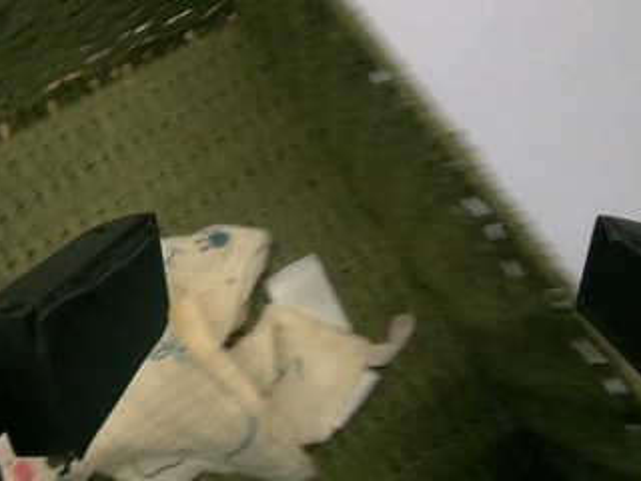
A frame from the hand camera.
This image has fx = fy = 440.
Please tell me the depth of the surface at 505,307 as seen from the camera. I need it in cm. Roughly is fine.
Maybe 15 cm.
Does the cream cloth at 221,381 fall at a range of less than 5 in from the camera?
no
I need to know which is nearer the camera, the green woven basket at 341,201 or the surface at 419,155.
The surface at 419,155 is closer to the camera.
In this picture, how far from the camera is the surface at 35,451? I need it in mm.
The camera is 65 mm from the surface at 35,451.
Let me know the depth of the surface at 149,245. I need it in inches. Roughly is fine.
4 in from the camera.
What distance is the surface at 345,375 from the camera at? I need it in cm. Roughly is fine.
The camera is 21 cm from the surface at 345,375.
